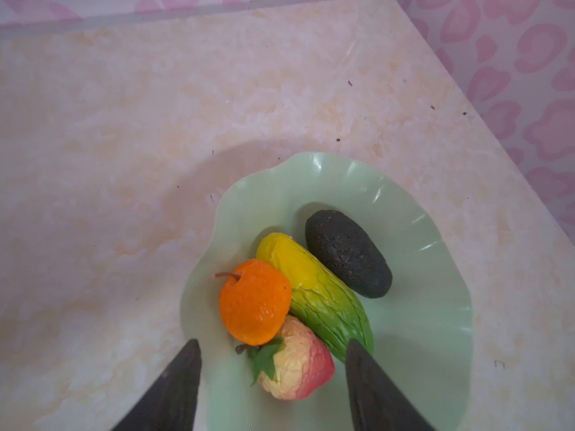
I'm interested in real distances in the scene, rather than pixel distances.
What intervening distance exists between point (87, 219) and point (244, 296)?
0.153m

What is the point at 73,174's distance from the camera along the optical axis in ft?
0.646

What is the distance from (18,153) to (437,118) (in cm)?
50.5

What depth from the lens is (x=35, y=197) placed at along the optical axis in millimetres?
183

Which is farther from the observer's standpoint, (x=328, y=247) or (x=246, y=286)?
(x=328, y=247)

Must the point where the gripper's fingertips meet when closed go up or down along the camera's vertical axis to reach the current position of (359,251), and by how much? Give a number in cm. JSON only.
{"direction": "up", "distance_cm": 2.2}

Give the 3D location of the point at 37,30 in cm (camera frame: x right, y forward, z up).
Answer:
(-25.7, 23.2, 17.8)

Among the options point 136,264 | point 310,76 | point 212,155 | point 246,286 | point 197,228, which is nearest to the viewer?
point 246,286

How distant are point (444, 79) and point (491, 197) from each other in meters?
0.202

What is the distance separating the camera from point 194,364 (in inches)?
3.31

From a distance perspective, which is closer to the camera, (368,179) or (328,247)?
(328,247)

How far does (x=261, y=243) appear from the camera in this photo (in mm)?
202

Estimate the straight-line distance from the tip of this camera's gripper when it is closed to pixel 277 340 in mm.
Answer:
73

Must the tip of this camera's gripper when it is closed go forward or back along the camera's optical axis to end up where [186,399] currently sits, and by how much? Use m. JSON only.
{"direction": "back", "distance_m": 0.017}

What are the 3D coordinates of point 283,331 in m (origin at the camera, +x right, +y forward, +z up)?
(-0.004, 0.166, -0.075)

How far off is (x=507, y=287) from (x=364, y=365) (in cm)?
35.4

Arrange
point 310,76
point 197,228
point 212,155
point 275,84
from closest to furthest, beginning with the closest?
point 197,228, point 212,155, point 275,84, point 310,76

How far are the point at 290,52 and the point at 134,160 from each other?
243mm

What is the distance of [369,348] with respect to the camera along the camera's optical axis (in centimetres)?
19.7

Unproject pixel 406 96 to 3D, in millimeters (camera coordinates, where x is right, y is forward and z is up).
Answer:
(180, 379, 169)

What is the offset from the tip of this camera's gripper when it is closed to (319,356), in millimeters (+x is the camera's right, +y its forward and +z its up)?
(28, 75, -41)

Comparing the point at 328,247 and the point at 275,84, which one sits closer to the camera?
the point at 328,247

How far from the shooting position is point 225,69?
11.15 inches

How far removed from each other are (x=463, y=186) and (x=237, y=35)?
1.192ft

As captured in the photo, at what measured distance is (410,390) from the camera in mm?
196

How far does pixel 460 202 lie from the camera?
34.5 cm

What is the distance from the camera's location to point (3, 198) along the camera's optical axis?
175 millimetres
